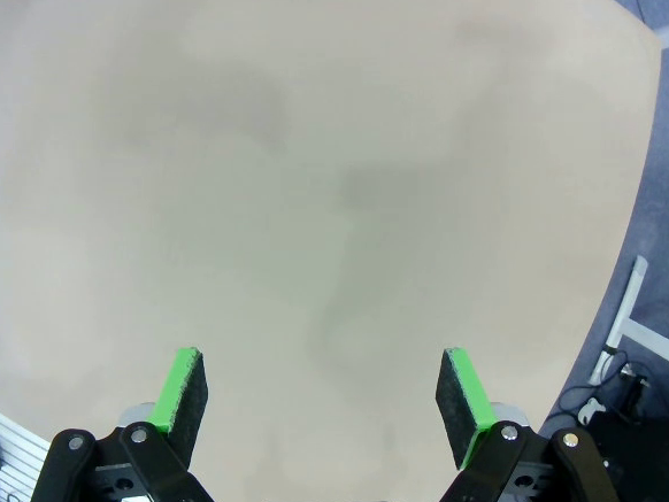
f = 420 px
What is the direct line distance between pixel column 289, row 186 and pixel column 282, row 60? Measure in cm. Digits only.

9.6

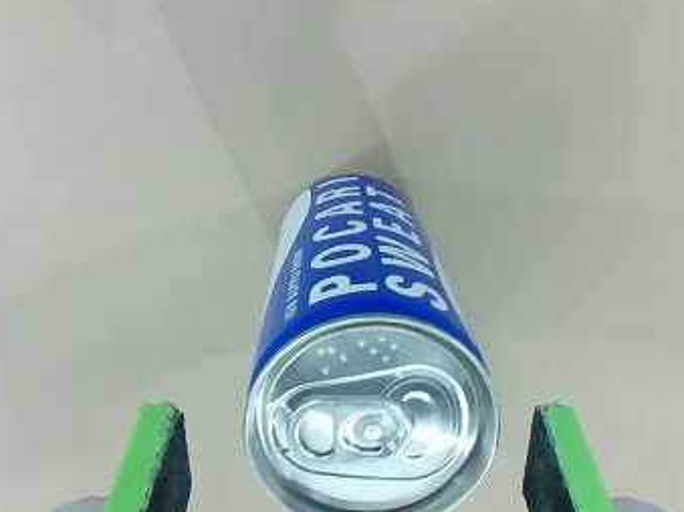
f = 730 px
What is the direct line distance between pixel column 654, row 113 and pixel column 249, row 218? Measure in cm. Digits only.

16.0

